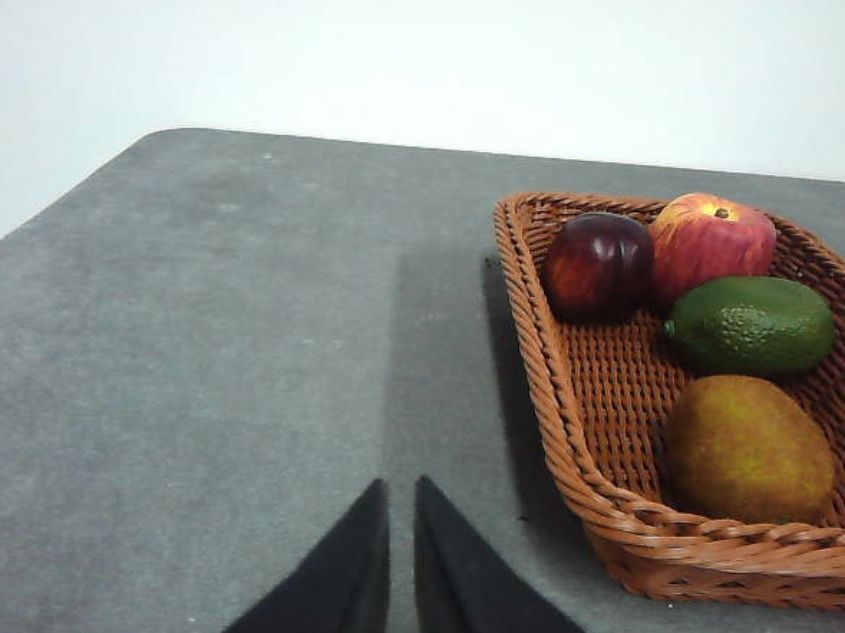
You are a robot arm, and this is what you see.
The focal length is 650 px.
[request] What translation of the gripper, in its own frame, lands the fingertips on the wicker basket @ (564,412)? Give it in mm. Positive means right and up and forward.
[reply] (+59, -39, +113)
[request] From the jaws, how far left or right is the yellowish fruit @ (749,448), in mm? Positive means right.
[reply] +130
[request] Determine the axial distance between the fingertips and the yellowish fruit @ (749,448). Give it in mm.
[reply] 113
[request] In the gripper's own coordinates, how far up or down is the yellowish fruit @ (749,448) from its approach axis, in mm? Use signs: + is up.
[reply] -54
